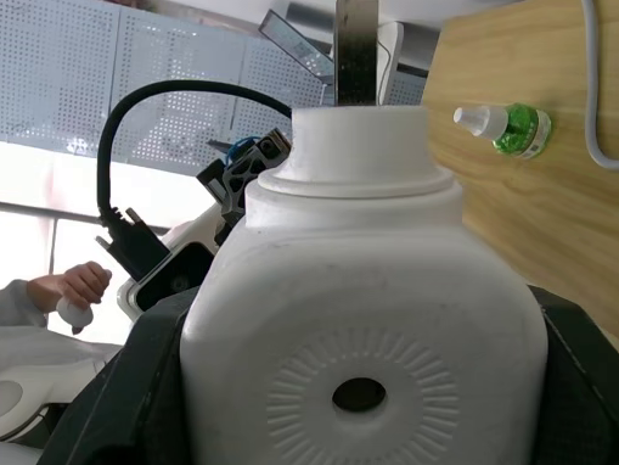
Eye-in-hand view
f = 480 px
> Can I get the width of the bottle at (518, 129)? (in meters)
0.037 m.
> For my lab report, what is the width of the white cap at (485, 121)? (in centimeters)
2.7 cm.
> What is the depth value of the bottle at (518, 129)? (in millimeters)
431 mm.
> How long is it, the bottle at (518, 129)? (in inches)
3.5 in.
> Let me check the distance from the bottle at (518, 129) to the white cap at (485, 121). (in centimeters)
3.3 cm.
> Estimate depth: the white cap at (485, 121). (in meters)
0.427 m.
